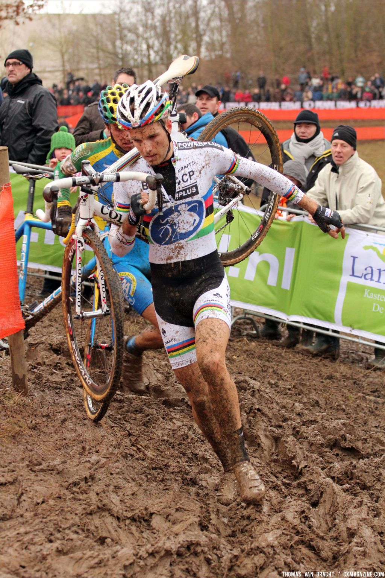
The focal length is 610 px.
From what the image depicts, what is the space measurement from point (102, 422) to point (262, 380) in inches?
84.0

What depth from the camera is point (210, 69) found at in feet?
150

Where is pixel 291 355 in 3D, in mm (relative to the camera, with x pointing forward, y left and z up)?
(7309, -1192, -798)

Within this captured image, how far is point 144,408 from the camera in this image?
5223 mm

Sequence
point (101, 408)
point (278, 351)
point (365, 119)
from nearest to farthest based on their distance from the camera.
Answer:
point (101, 408) < point (278, 351) < point (365, 119)

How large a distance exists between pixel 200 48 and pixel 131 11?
564 cm

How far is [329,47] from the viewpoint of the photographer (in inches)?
1699

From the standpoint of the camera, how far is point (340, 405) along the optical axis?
5863mm

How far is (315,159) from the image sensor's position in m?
8.26

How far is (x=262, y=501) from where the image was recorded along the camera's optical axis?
3.69 meters

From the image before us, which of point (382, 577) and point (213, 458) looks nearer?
point (382, 577)

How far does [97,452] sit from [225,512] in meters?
0.97

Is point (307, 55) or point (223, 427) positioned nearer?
point (223, 427)

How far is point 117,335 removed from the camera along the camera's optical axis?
381cm

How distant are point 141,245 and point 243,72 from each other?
4239 centimetres

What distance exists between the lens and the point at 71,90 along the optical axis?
31.7m

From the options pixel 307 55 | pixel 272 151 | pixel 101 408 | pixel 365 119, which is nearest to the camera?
pixel 101 408

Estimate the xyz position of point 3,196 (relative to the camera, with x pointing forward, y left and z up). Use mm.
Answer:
(4738, 1474, 717)

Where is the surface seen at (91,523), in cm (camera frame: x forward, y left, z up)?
(347, 58, -134)

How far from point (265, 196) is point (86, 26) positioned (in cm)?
4639

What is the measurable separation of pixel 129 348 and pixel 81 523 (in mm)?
2014

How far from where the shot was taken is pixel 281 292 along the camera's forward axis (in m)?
7.47

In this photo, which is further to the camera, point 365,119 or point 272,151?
point 365,119
